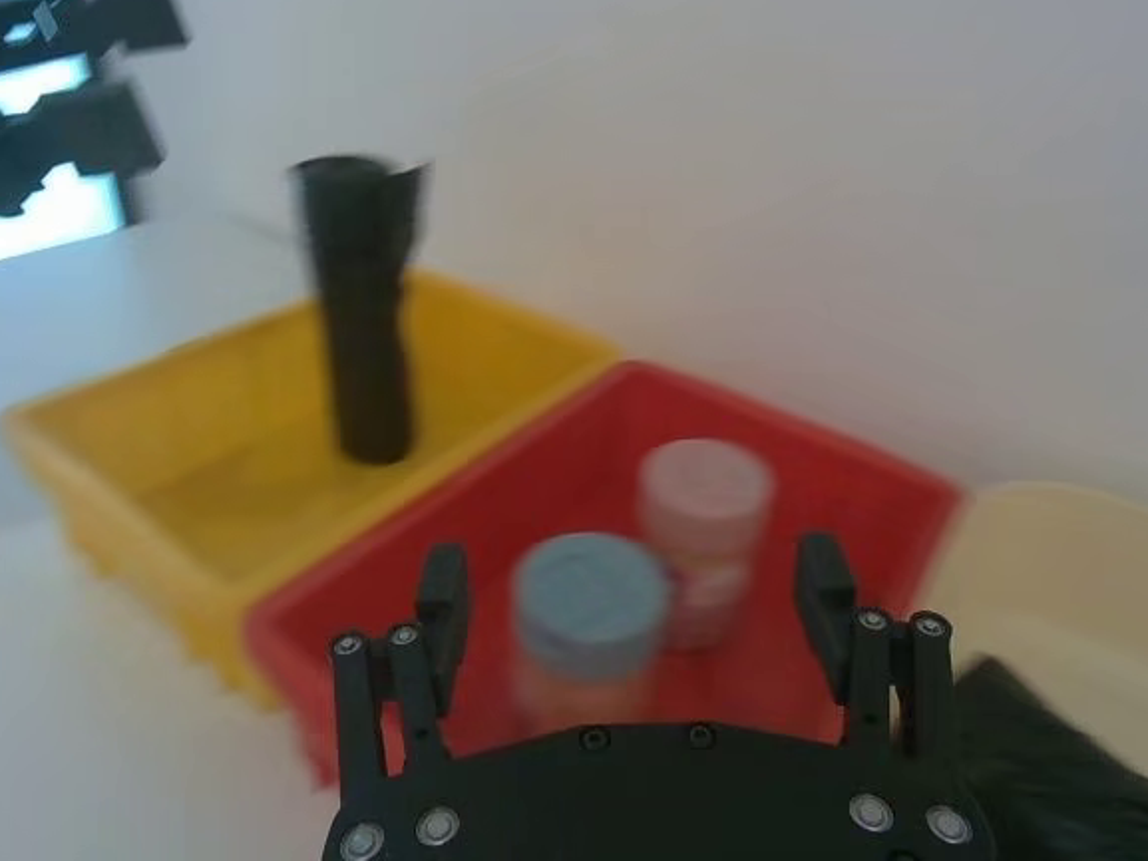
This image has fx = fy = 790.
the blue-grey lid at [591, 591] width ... 4.9 cm
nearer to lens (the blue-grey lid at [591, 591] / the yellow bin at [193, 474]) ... the blue-grey lid
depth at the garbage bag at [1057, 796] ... 24.0 cm
